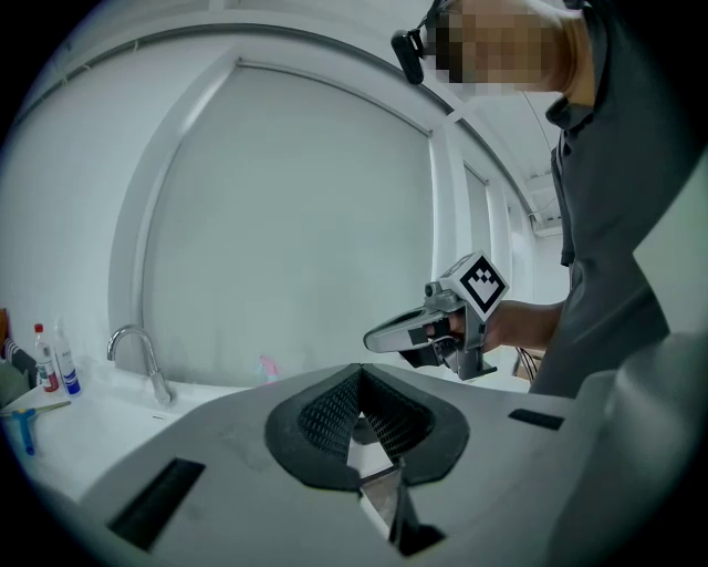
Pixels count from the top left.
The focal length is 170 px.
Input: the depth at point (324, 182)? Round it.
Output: 74 centimeters, roughly.
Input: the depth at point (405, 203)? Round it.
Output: 96 centimeters, roughly.
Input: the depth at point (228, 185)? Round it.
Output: 55 centimeters, roughly.
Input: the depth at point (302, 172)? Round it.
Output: 69 centimeters, roughly.
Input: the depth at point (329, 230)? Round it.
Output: 76 centimeters, roughly.
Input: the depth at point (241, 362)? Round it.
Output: 59 centimeters, roughly.
